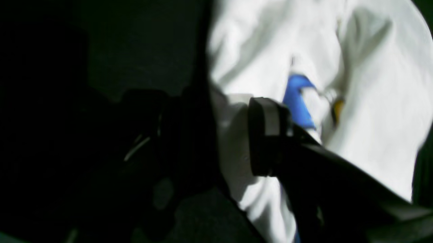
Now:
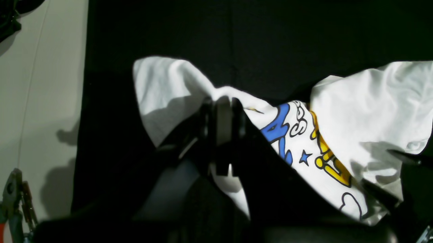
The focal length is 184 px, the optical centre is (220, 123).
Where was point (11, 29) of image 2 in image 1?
out of view
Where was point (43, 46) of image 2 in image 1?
out of view
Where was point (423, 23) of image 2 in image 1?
out of view
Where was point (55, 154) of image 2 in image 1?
out of view
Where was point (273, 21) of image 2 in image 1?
out of view
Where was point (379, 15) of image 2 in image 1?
out of view
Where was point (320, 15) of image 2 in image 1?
out of view
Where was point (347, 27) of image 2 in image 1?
out of view
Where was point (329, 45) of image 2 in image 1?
out of view
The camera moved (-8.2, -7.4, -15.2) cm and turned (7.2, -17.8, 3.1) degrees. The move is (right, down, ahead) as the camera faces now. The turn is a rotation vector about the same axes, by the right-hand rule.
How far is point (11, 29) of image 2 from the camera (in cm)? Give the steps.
Match in image 1: out of view, so can't triangulate
Depth ≈ 26.9 cm
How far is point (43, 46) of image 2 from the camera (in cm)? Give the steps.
Match in image 1: out of view, so can't triangulate
Depth ≈ 27.4 cm
